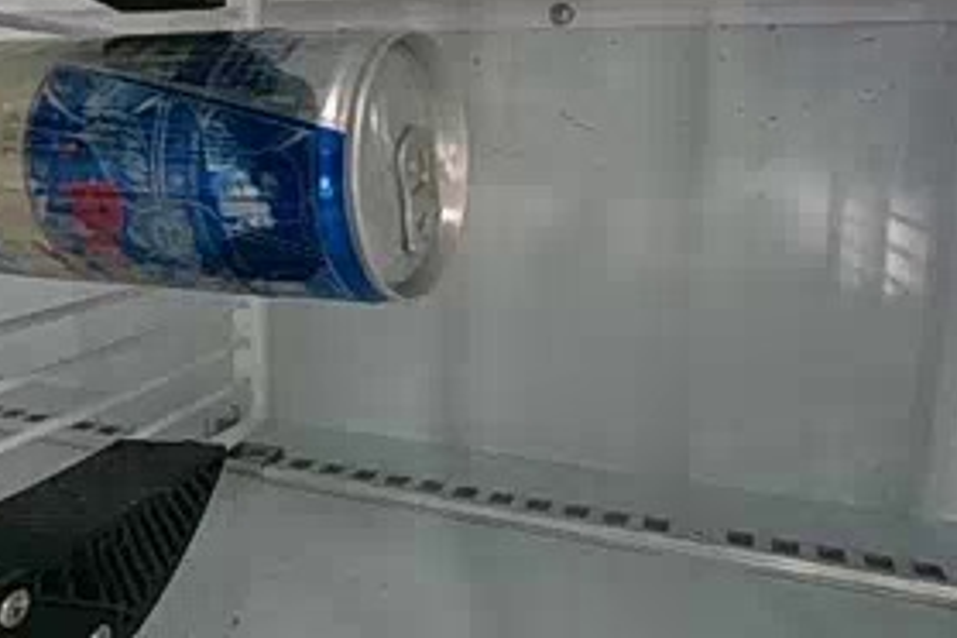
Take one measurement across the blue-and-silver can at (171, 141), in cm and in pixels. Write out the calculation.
Physical size ≈ 4.7 cm
Edge pixels: (171, 36), (171, 286)
Size in the image = 286 - 36 = 250 px
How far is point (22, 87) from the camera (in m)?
0.143
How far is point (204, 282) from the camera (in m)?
0.140
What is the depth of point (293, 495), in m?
0.285
